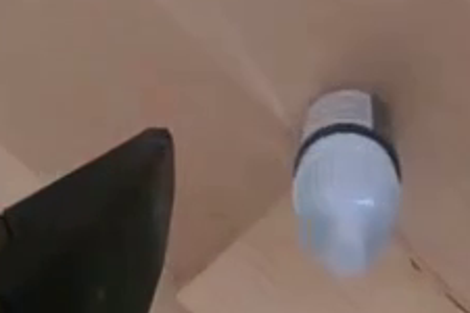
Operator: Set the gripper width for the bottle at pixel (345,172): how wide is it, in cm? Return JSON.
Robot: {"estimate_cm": 1.8}
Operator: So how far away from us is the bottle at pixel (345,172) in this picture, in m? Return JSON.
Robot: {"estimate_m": 0.113}
